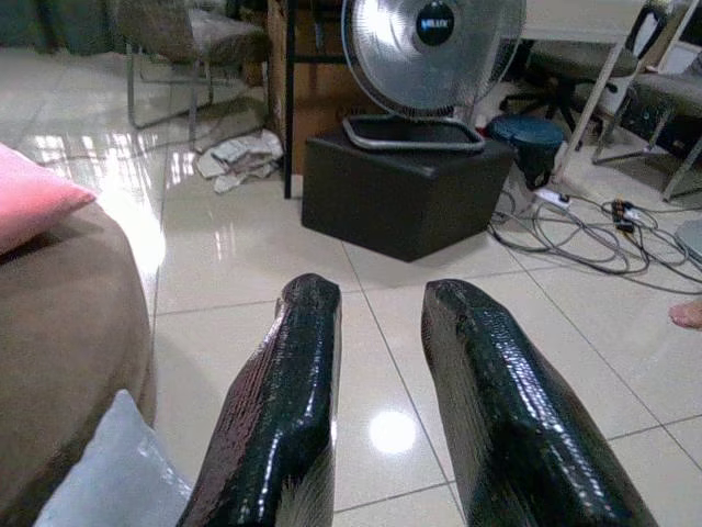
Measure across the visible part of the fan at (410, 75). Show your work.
Actual span ≈ 35.7 cm
Endpoints: (354, 75), (501, 75)
Apparent span = 501 − 354 = 147 px
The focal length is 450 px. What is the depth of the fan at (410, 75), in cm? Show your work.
Distance from the camera = focal length × actual span ÷ apparent span = 450 × 35.7 ÷ 147 = 109.3 cm
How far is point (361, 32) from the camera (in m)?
1.036
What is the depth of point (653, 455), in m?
0.871
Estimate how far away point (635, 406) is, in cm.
94.9
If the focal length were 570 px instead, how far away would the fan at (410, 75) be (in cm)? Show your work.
Distance from the camera = focal length × actual span ÷ apparent span = 570 × 35.7 ÷ 147 = 138.4 cm
